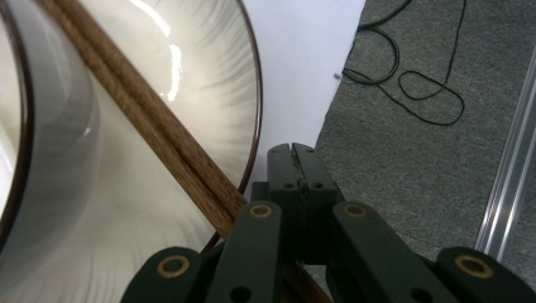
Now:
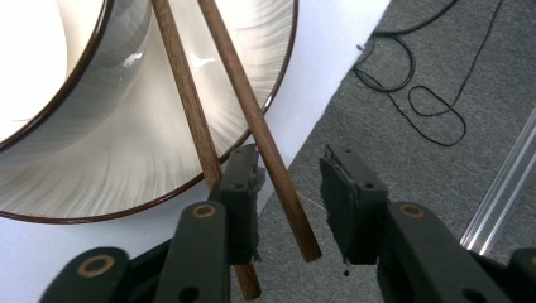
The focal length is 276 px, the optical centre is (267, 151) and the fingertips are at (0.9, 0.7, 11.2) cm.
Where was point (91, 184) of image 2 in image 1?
[76, 289]
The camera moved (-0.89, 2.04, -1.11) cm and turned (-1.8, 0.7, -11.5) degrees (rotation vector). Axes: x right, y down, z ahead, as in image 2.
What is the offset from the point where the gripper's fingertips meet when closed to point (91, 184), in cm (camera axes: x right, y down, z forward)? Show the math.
In image 1: (76, 289)
Lens distortion: small
With the camera's turn undone = (76, 289) rotated by (1.8, -0.7, 11.5) degrees = (51, 239)
Parallax in y = 239 - 184 = 55 px
Pixels from centre = 239 - 151 = 88 px
Depth = (focal length * move down - pixels from centre * move ahead) / parallax = (276 * 2.04 - 88 * (-1.11)) / 55 = (563.04 - (-97.68)) / 55 = 660.72 / 55 = 12.0 cm
Right of the camera = (x - centre x) * depth / focal length = (91 - 267) * 12.0 / 276 = -7.7 cm
Down from the camera = (y - centre y) * depth / focal length = (184 - 151) * 12.0 / 276 = 1.4 cm
From the fingertips = (right, down, depth) - fingertips = (-7.7, 1.4, 12.0) - (0.9, 0.7, 11.2) = (-8.6, 0.7, 0.8) cm
Would the fingertips close on that exact spot? no
